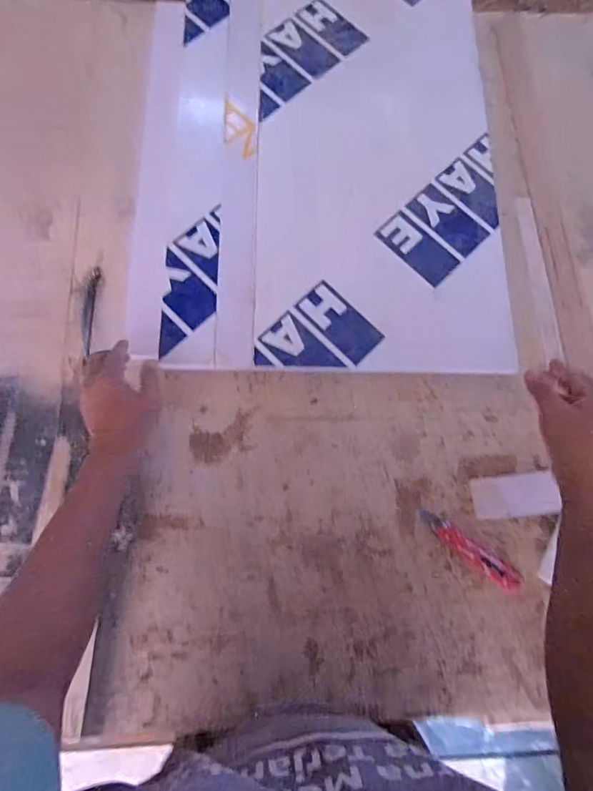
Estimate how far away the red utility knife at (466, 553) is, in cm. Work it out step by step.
Edges: (419, 514), (520, 586)
Actual size across the view: about 17.4 cm
Size in the image = sqrt((520 - 419)^2 + (586 - 514)^2) = 124 px
Focal length: about 450 px
Depth = focal length * actual size / size in the image = 450 * 17.4 / 124 = 63.1 cm
